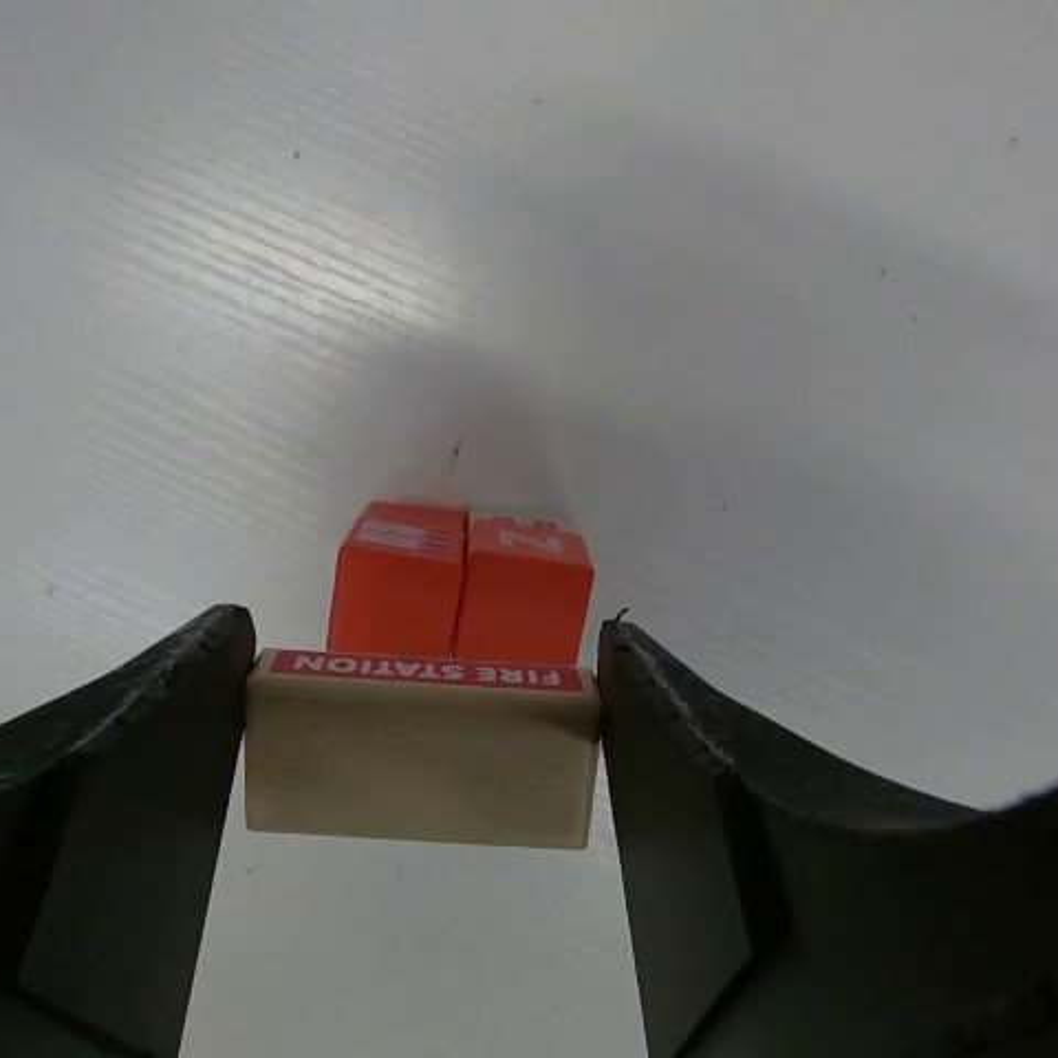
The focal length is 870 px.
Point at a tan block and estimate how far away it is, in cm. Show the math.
Location: (366, 748)
Opposite edges: (415, 838), (426, 662)
Apparent span = sqrt((426 - 415)**2 + (838 - 662)**2) = 176 px
True span ~ 3.0 cm
Distance = focal length * true span / apparent span = 870 * 3.0 / 176 = 14.8 cm
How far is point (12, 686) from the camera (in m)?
0.278
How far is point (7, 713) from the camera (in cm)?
28.0
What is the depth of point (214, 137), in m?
0.230
